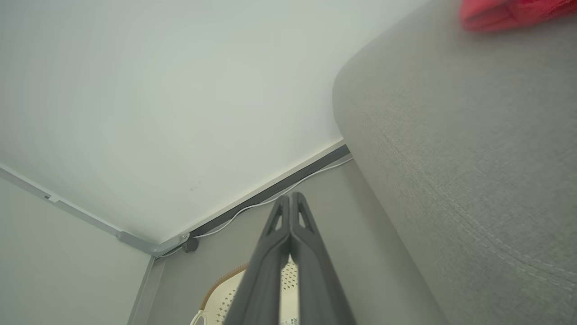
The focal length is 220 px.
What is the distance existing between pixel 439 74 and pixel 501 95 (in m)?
0.080

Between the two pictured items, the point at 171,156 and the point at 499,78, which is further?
the point at 171,156

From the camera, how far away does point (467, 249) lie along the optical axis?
168mm

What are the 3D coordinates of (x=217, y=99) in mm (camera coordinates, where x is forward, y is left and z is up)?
(627, 200, 227)

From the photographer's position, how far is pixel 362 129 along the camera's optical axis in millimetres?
335

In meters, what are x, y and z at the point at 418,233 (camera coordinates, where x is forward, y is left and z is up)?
(0.226, -0.134, -0.055)

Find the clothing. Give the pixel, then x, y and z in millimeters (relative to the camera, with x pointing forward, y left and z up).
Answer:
(504, 13), at (193, -203, 156)

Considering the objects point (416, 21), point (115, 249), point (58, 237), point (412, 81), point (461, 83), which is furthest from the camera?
point (115, 249)

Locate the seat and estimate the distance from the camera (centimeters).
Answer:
(450, 135), 20.4 centimeters

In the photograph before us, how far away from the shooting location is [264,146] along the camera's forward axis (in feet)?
2.451

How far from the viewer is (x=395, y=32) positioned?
386mm

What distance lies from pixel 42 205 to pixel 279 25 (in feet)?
3.081

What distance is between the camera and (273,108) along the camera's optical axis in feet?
2.179

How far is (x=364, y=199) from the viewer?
64.2 cm

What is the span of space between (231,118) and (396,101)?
505 mm

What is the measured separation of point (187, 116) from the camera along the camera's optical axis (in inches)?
25.47

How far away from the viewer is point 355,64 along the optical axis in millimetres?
418

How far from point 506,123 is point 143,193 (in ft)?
3.161

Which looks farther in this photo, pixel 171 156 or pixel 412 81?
pixel 171 156
